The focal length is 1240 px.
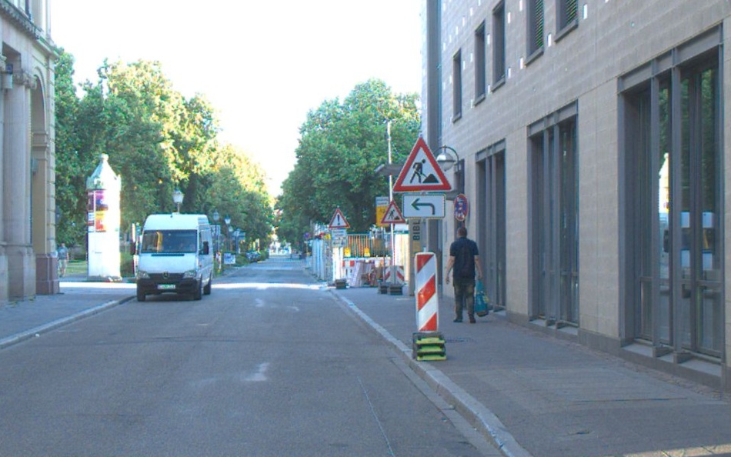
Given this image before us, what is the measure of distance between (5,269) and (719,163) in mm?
20620

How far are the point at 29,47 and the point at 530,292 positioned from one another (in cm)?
1748

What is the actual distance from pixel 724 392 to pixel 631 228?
14.1ft

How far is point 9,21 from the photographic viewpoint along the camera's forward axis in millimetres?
31057

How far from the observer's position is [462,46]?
30.3m

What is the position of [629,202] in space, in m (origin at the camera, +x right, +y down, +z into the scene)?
(3.36, -0.31, 16.04)

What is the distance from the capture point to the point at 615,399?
11.6 metres

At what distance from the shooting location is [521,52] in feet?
74.9

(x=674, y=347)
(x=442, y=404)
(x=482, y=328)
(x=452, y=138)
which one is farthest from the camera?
(x=452, y=138)

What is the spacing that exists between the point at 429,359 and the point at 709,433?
7.27 m

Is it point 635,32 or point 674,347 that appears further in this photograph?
point 635,32

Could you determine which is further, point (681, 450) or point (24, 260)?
point (24, 260)

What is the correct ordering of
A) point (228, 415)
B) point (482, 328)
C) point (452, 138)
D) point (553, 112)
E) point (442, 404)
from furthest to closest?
point (452, 138) > point (482, 328) > point (553, 112) > point (442, 404) > point (228, 415)

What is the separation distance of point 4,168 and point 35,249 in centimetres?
496

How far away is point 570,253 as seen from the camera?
1980cm

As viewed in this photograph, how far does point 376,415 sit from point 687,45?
207 inches

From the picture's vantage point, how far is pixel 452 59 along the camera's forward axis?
105 feet

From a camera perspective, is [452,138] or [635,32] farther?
[452,138]

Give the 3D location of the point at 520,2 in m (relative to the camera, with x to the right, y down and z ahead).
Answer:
(2.82, -3.92, 22.81)

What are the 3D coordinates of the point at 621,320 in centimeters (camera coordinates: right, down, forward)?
(328, 113, 1612)

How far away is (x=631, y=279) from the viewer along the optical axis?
16031mm

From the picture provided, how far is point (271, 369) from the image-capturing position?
1578 centimetres

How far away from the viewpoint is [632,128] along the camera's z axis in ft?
52.7
